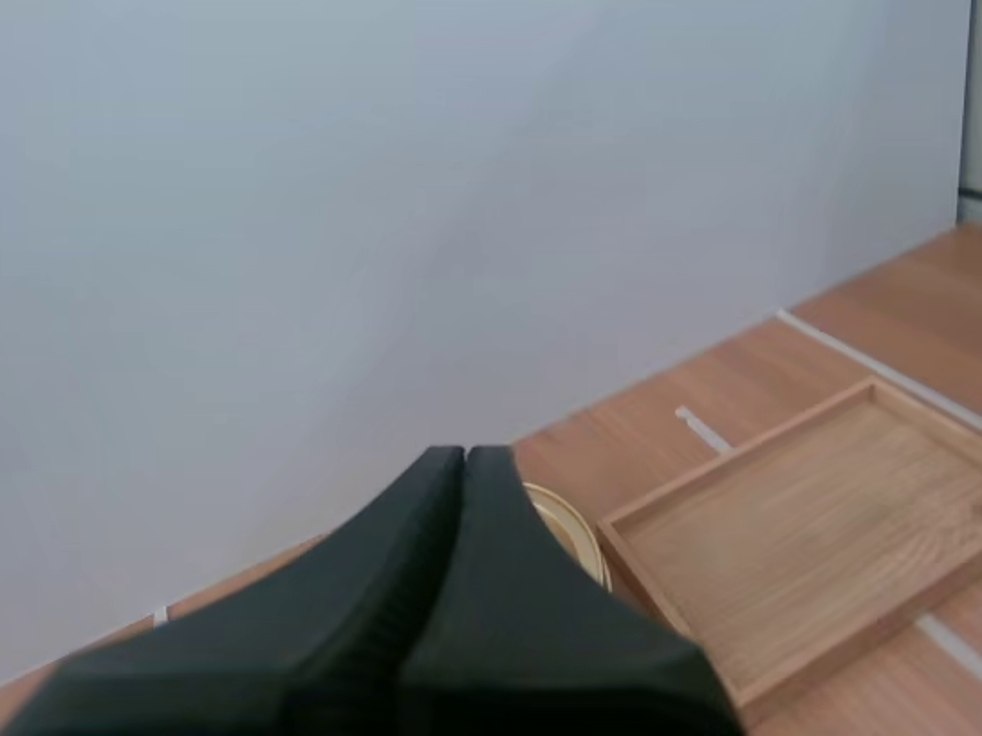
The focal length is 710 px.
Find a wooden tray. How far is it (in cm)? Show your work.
Pixel: (789, 554)
Opposite edges: (778, 428), (905, 624)
Apparent size = sqrt((905 - 778)^2 + (624 - 428)^2) = 234 px
Actual size ≈ 16.4 cm
Distance from the camera = focal length * actual size / apparent size = 710 * 16.4 / 234 = 49.8 cm
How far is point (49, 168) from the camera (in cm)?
40.0
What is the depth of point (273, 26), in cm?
42.0
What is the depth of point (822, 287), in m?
0.73
